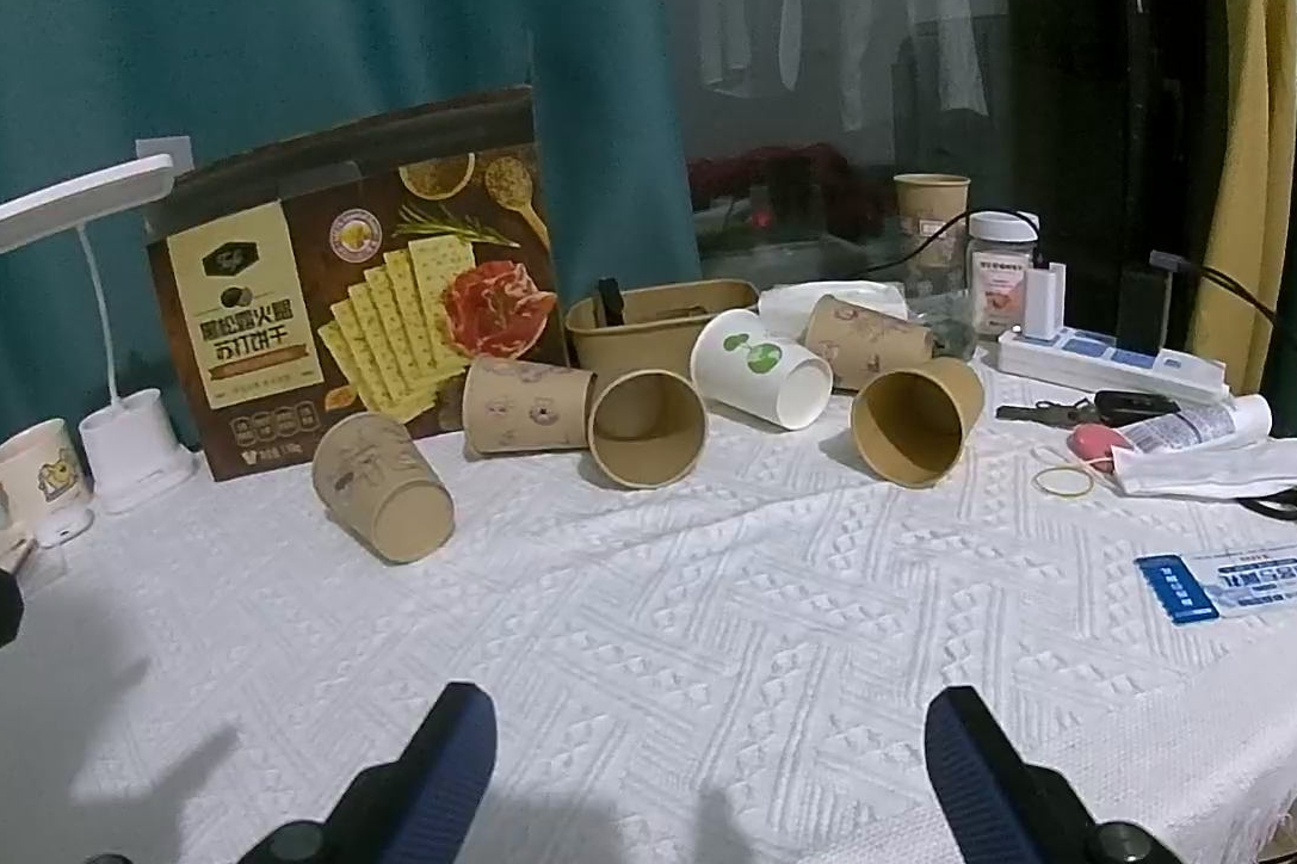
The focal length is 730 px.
Prompt: Suppose the brown paper cup @ (380, 488) is pushed on its left side, camera view. Does it slide toward the white cup @ (751, 369)?
Options: yes | no
Response: yes

Prompt: A vertical partition drawn in the image halfway between the white desk lamp @ (134, 450) and the brown paper cup @ (380, 488) splits the picture in two. Which part holds the brown paper cup @ (380, 488): right or left?
Options: right | left
Response: right

Prompt: Approaching the white cup @ (751, 369) to sweep it apart from the white desk lamp @ (134, 450): come at it from the right or left, in camera terms?
Options: right | left
Response: left

Prompt: Viewed in portrait after a clockwise quarter-turn, does the cracker box @ (333, 272) lie toward the top or bottom?
Options: bottom | top
Response: top

